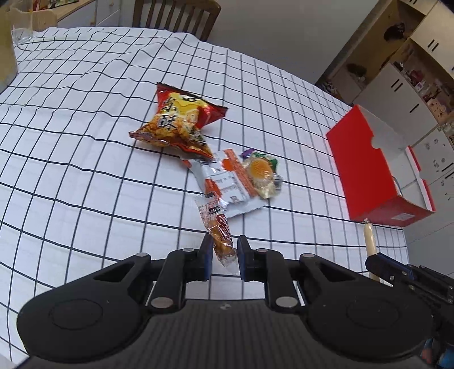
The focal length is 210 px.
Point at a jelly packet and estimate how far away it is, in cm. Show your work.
Position in the image: (212, 214)
Edges: (204, 194), (232, 263)
Apparent size = √((232 - 204)² + (263 - 194)²) = 74 px
Real size ≈ 5.8 cm
Depth = focal length · real size / apparent size = 210 · 5.8 / 74 = 16.5 cm
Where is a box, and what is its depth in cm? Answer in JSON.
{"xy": [385, 190], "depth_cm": 26.7}
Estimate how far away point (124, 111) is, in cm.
27.3
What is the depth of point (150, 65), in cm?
34.0
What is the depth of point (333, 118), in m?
0.49
